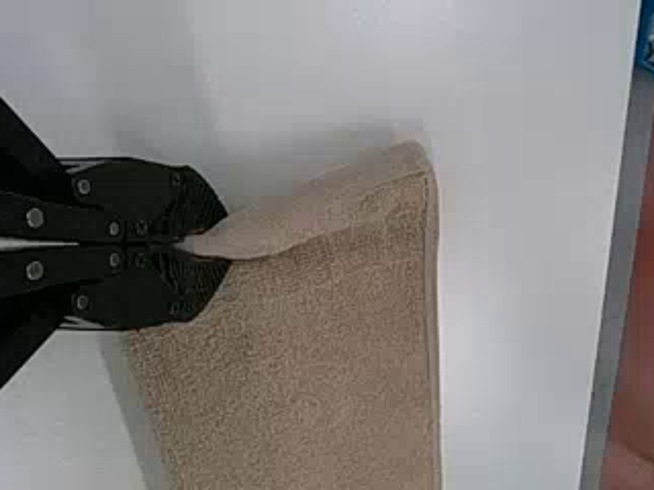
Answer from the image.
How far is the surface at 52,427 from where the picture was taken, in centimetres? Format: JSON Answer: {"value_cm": 19.1}
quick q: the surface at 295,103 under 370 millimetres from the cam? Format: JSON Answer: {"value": true}
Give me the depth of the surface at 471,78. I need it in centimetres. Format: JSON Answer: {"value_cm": 22.3}
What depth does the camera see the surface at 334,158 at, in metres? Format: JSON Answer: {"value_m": 0.207}
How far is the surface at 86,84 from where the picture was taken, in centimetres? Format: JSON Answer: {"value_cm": 16.3}
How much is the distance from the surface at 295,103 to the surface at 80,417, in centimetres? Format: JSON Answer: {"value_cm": 16.1}
